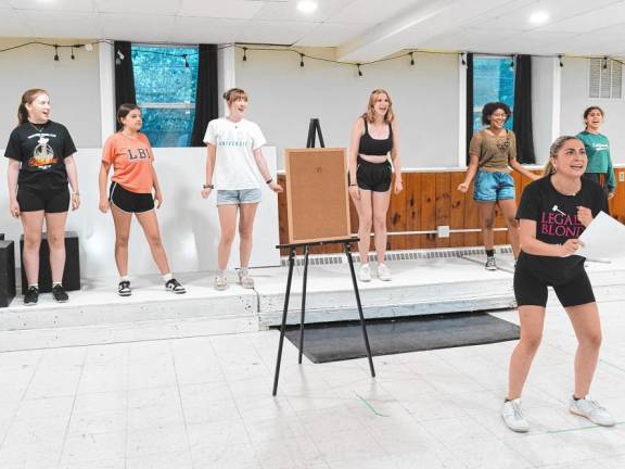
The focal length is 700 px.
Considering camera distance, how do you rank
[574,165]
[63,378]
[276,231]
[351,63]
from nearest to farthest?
[574,165] → [63,378] → [276,231] → [351,63]

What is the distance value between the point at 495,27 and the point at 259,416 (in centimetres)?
500

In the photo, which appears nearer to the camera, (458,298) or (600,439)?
(600,439)

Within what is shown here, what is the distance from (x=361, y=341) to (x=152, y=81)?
494cm

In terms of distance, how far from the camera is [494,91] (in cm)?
920

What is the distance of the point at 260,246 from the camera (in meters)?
5.69

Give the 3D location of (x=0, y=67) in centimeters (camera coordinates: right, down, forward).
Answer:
(-326, -174, 739)

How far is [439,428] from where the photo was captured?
298 cm

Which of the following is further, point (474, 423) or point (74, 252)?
point (74, 252)

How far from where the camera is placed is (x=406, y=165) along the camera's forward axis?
8749 millimetres

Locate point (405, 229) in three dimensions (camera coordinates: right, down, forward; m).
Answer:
(0.82, -0.04, 6.21)

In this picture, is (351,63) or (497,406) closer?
(497,406)

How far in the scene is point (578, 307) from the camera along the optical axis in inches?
113

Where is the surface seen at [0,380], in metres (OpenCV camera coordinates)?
(-1.63, 0.76, 3.69)

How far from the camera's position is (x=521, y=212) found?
2.88m

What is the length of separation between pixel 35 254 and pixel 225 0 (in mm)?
2495

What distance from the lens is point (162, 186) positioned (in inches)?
214

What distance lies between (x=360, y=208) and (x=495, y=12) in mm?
2324

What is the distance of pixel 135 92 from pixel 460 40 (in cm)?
362

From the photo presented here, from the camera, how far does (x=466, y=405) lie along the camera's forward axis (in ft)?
10.7

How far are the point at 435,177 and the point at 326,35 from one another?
1965 millimetres

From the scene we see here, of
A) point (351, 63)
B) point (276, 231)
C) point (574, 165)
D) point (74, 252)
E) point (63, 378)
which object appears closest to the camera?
point (574, 165)

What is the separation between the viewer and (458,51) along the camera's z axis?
8.43 m
